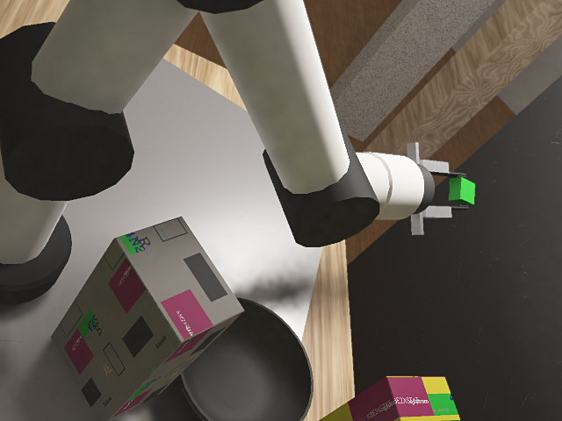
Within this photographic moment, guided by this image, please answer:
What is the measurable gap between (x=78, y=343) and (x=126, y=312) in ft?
0.300

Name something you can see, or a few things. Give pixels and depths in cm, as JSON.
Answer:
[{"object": "block", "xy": [461, 191], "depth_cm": 84.5}]

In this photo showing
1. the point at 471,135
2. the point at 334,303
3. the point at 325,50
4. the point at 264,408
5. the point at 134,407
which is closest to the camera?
the point at 134,407

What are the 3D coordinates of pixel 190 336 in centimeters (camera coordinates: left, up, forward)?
(6.6, -9.1, 47.7)

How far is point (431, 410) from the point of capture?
0.540 metres

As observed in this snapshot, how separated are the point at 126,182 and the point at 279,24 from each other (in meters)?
0.376

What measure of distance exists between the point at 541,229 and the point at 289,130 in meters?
0.543

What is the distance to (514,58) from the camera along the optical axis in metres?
2.049

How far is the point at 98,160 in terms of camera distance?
0.479 meters

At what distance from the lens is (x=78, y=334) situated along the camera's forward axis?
56.6 centimetres

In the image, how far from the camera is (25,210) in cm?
52.9

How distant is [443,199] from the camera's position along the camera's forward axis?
1159mm

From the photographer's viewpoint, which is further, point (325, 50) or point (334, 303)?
point (325, 50)

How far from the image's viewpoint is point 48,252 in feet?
2.010

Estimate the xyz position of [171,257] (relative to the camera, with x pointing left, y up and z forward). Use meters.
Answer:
(0.084, -0.036, 0.510)

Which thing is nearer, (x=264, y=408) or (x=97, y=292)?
(x=97, y=292)

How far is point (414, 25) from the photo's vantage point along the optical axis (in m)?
2.394

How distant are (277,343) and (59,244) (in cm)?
24.8
